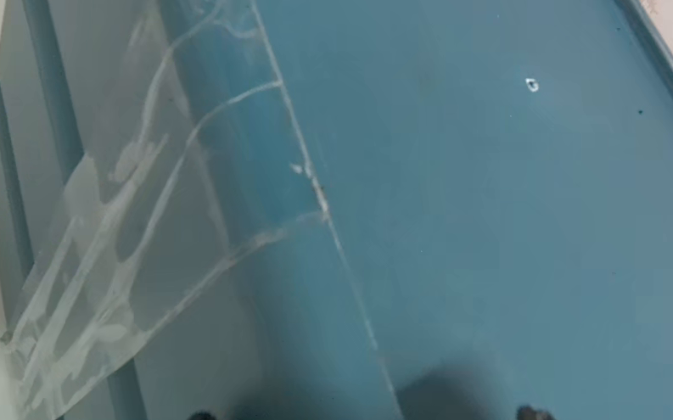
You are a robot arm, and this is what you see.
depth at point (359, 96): 0.121 m
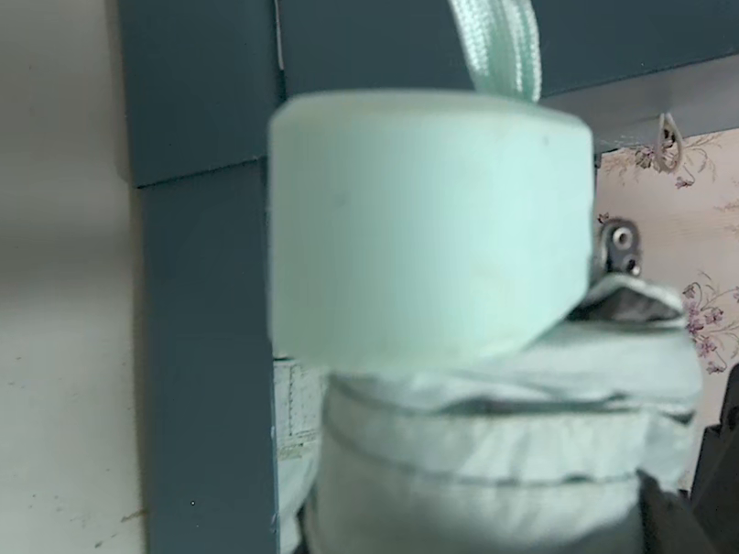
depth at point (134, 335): 0.261 m
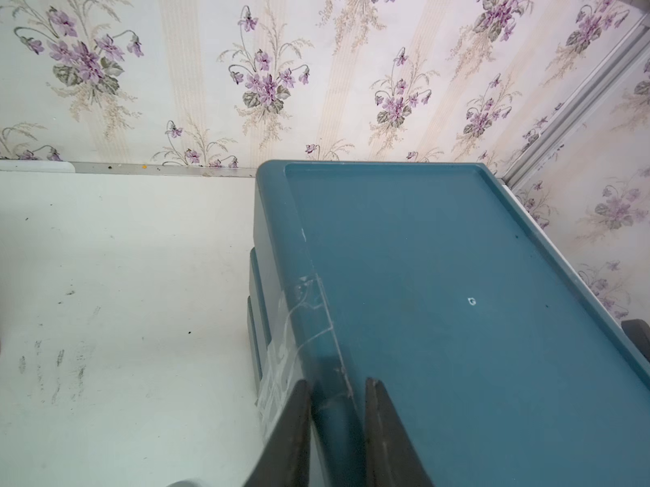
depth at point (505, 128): 0.601 m
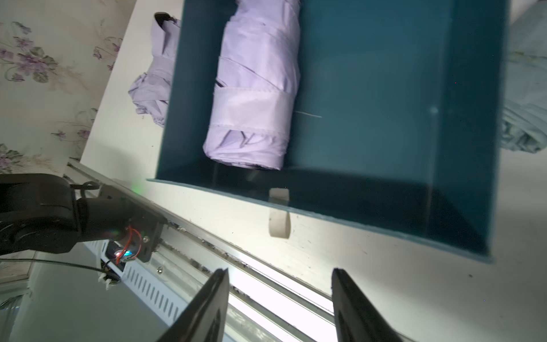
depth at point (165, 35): 0.301 m
